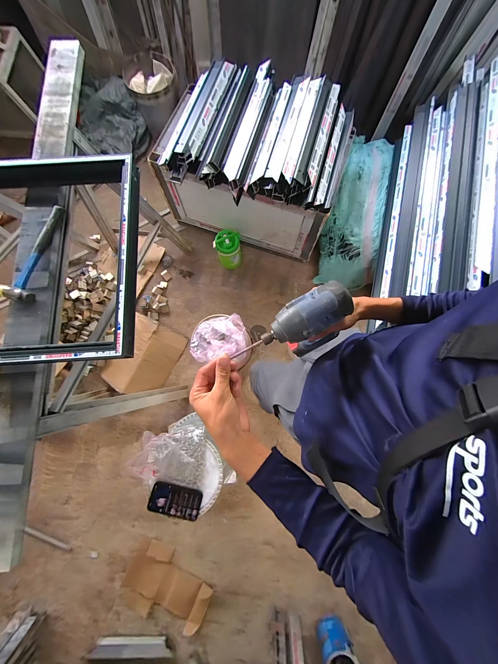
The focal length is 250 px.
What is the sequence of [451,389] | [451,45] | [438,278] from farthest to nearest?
[451,45]
[438,278]
[451,389]

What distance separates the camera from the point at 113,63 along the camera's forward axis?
149.1 cm

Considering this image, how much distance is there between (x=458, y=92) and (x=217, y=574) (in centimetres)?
251.9

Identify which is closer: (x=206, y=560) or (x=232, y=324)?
(x=232, y=324)

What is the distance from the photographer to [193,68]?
1.467 metres

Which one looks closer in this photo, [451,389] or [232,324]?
[451,389]

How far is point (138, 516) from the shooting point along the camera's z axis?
1372 millimetres

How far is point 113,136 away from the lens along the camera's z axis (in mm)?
1523

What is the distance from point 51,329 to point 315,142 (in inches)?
45.47

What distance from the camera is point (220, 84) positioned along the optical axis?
998mm

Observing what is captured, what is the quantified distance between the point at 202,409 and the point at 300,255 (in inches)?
48.10

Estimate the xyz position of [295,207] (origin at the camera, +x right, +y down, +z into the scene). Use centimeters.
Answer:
(21.0, -56.4, 106.7)

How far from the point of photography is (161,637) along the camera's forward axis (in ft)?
4.330

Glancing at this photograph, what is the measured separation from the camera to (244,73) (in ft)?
3.215

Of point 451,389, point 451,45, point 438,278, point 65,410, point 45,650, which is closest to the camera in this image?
point 451,389

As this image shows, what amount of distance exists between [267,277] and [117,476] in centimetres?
139.8

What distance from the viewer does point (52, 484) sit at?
1382mm

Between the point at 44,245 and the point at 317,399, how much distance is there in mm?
842

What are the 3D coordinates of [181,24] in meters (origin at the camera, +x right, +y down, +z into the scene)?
(-0.385, -1.792, 1.344)

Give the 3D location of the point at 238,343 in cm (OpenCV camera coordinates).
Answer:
(-4.3, 4.2, 109.3)

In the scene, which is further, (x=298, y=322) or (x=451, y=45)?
(x=451, y=45)

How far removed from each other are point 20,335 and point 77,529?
1.262 m

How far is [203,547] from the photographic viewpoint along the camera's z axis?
4.393 feet
